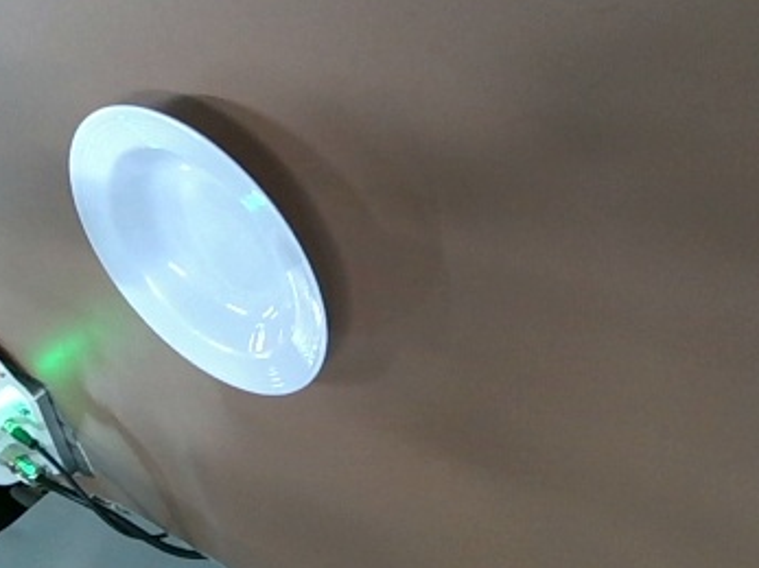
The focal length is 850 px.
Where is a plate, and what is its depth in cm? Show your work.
Pixel: (197, 250)
Opposite edges: (76, 128), (317, 369)
Apparent size = sqrt((317 - 76)^2 + (369 - 128)^2) = 341 px
Actual size: about 21.7 cm
Distance = focal length * actual size / apparent size = 850 * 21.7 / 341 = 54.1 cm
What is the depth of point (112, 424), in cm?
92.6
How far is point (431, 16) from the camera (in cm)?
38.0
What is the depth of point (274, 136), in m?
0.490
